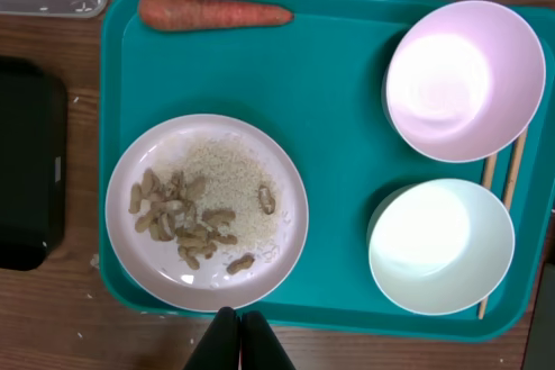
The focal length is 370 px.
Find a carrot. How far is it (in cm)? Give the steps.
Position in the image: (171, 11)
Edges: (139, 12), (290, 12)
Apparent span = 290 - 139 = 151 px
Real span ~ 12.4 cm
Distance from the camera = focal length * real span / apparent span = 370 * 12.4 / 151 = 30.4 cm
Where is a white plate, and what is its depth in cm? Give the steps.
Position in the image: (203, 290)
Edges: (106, 213), (307, 213)
Apparent span = 307 - 106 = 201 px
Real span ~ 18.7 cm
Distance from the camera = focal length * real span / apparent span = 370 * 18.7 / 201 = 34.4 cm
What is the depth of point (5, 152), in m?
0.35
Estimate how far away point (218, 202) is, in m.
0.33
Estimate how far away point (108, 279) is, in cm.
35.9
